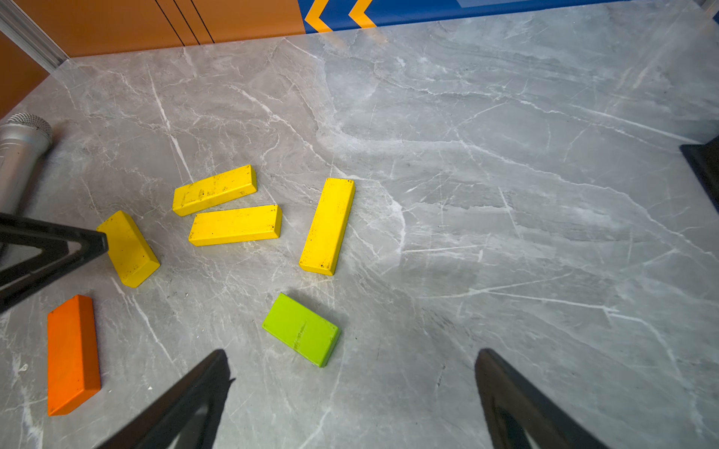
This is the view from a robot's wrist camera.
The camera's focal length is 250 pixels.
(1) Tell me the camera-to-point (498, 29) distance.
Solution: 370 millimeters
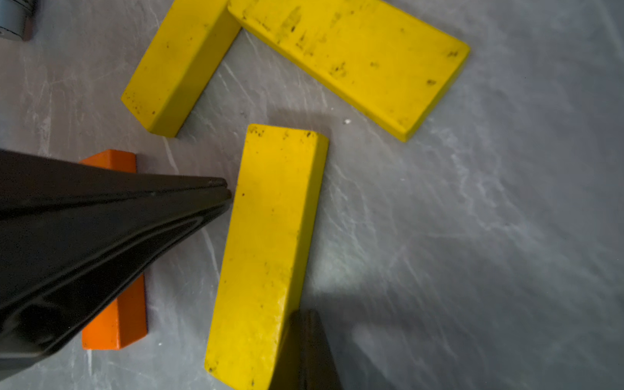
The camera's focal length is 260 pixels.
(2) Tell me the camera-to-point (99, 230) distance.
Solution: 69 millimeters
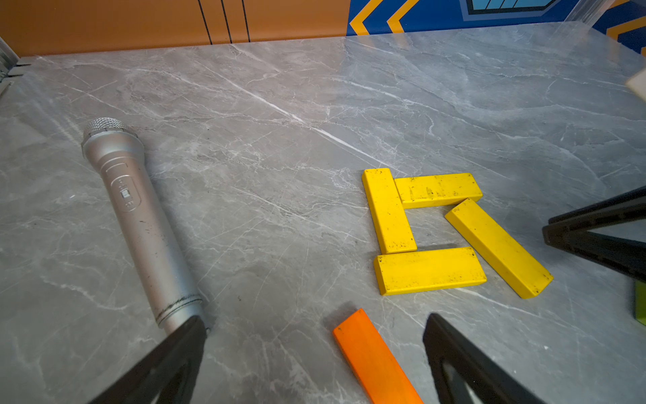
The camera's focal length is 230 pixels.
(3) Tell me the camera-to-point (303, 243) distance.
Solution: 220 millimeters
